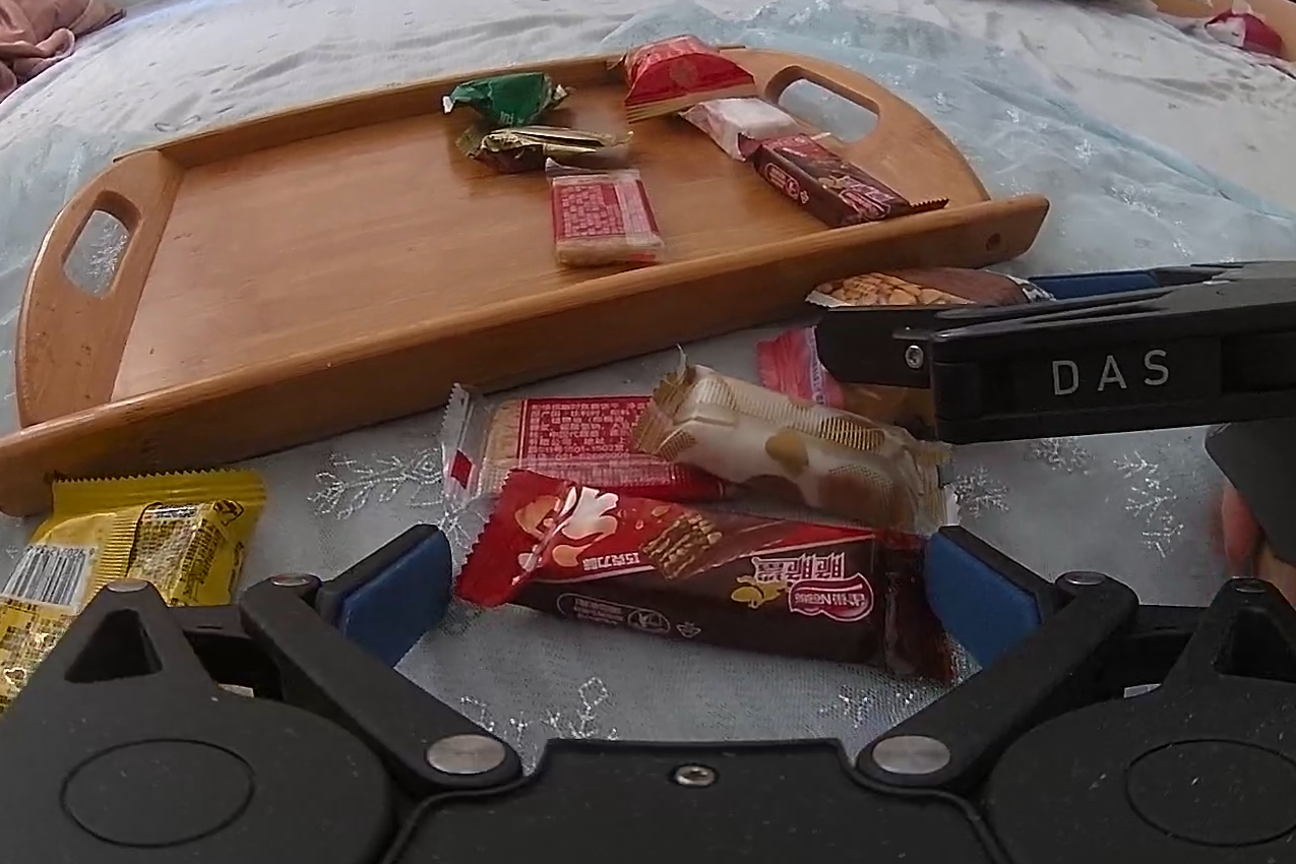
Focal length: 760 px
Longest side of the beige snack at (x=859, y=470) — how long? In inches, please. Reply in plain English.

around 2.8 inches

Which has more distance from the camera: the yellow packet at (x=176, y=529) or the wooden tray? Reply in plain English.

The wooden tray is more distant.

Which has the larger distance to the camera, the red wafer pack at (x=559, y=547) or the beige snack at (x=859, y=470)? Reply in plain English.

It would be the beige snack.

